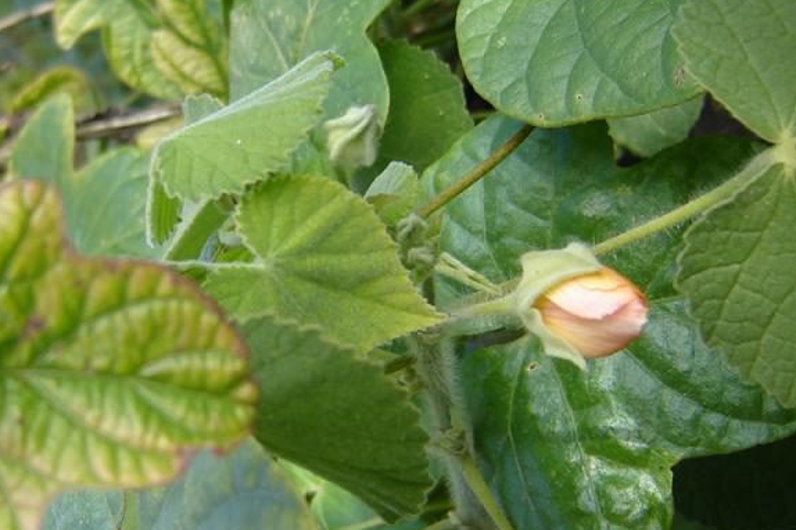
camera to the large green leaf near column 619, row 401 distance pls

26.4 cm.

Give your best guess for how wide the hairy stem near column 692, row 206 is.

0.3 cm.

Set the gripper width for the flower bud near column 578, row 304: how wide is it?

1.6 cm.

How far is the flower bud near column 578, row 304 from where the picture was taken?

22.4 cm.

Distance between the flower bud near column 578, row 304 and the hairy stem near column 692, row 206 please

3.0 cm.

